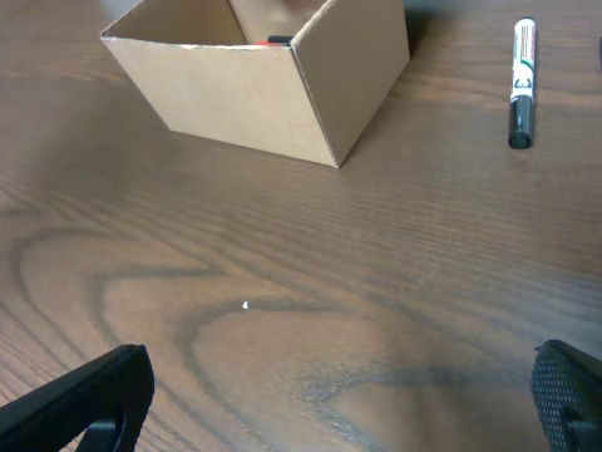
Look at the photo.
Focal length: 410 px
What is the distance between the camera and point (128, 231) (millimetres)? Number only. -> 333
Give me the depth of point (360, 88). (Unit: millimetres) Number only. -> 289
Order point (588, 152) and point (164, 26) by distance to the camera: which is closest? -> point (588, 152)
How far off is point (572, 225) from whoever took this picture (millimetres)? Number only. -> 211
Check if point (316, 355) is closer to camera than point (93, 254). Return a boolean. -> true
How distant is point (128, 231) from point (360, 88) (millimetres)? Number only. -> 210
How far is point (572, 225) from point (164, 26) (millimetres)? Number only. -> 349
